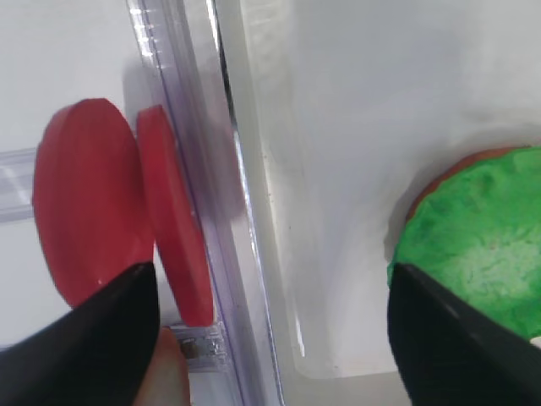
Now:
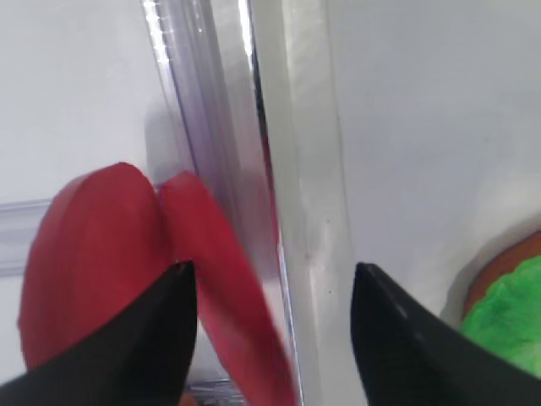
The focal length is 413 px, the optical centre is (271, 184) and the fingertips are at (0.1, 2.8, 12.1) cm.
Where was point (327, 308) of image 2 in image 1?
[288, 242]
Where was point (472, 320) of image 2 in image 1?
[406, 236]
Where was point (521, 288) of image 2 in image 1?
[442, 203]
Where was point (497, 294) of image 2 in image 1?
[423, 212]
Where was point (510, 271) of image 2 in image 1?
[433, 190]
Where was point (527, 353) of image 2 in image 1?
[454, 265]
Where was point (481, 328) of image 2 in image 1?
[414, 244]
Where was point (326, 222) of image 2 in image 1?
[283, 163]
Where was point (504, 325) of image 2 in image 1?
[433, 242]
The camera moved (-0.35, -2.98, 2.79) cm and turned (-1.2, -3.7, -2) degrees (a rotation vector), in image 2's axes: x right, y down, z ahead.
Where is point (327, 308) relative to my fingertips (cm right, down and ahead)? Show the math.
Same point in image 1: (288, 242)
Lens distortion: small
Corrected for the turn = (288, 242) rotated by (1.2, 3.7, 2) degrees = (313, 234)
Disparity in y = 234 - 308 = -74 px
Pixels from centre = 234 - 184 = 50 px
Depth = (focal length * move down - pixels from centre * move ahead) / disparity = (413 * (-2.98) - 50 * 2.79) / (-74) = (-1230.74 - 139.5) / (-74) = -1370.24 / (-74) = 18.5 cm
Right of the camera = (x - centre x) * depth / focal length = (327 - 271) * 18.5 / 413 = 2.5 cm
Down from the camera = (y - centre y) * depth / focal length = (308 - 184) * 18.5 / 413 = 5.6 cm
Offset = (right, down, depth) - fingertips = (2.5, 5.6, 18.5) - (0.1, 2.8, 12.1) = (2.4, 2.8, 6.4) cm
Between the fingers? no
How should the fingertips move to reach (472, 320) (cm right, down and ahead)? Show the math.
Same point in image 1: (406, 236)
Lens distortion: small
Corrected for the turn = (406, 236) rotated by (1.2, 3.7, 2) degrees = (434, 234)
Disparity in y = 234 - 320 = -86 px
Pixels from centre = 234 - 184 = 50 px
Depth = (focal length * move down - pixels from centre * move ahead) / disparity = (413 * (-2.98) - 50 * 2.79) / (-86) = (-1230.74 - 139.5) / (-86) = -1370.24 / (-86) = 15.9 cm
Right of the camera = (x - centre x) * depth / focal length = (472 - 271) * 15.9 / 413 = 7.7 cm
Down from the camera = (y - centre y) * depth / focal length = (320 - 184) * 15.9 / 413 = 5.2 cm
Offset = (right, down, depth) - fingertips = (7.7, 5.2, 15.9) - (0.1, 2.8, 12.1) = (7.6, 2.4, 3.8) cm
Between the fingers? no
